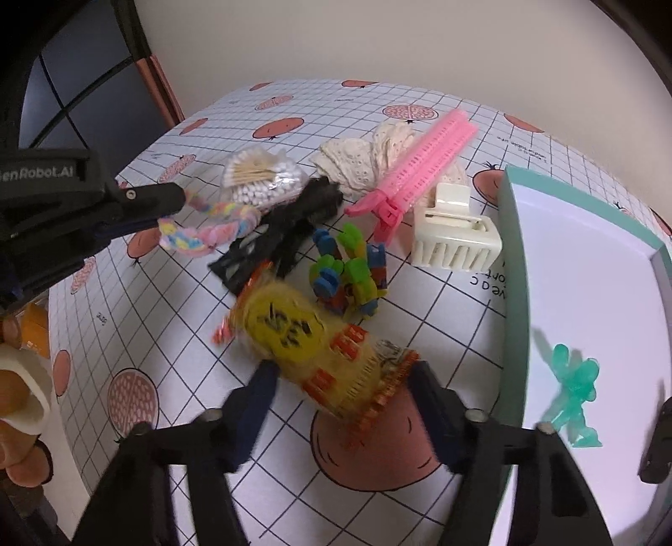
Depth comparison of the yellow snack packet at column 315, row 349 and the point at column 512, row 175: the farther is the point at column 512, row 175.
Along the optical axis, the point at column 475, row 124 is offset behind the point at column 292, row 358 by 13.4 cm.
Looking through the camera, the point at column 379, row 252 is about 11.4 cm away.
The point at column 522, row 387 appears at a camera distance of 8.5 cm.
The scene depth at the point at column 462, row 314 is 13.4 cm.
Looking through the camera, the point at column 242, row 324 is about 11.6 cm away.
